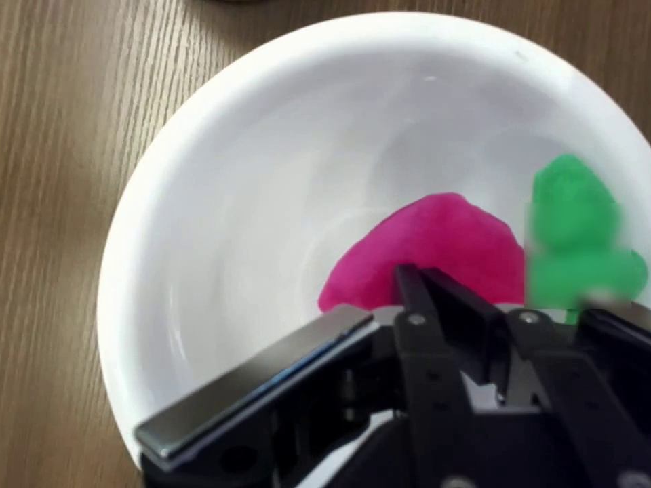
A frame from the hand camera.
pixel (550,128) z-depth (centimetres): 19.8
pixel (43,343) z-depth (centimetres): 23.8
pixel (571,415) z-depth (centimetres): 8.0
pixel (290,367) z-depth (centimetres): 10.1
pixel (302,198) z-depth (centimetres): 23.1
